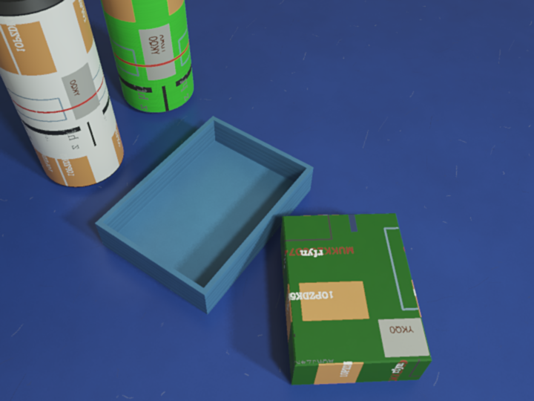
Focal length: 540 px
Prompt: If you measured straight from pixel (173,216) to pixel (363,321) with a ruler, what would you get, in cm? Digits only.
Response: 14

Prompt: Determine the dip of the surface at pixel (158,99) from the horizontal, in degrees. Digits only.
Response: 90

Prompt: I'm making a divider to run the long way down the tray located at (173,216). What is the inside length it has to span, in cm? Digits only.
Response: 10

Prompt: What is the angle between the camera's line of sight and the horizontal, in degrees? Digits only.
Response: 52

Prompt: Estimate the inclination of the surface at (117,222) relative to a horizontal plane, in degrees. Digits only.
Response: 90

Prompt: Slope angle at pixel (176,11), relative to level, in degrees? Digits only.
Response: 90

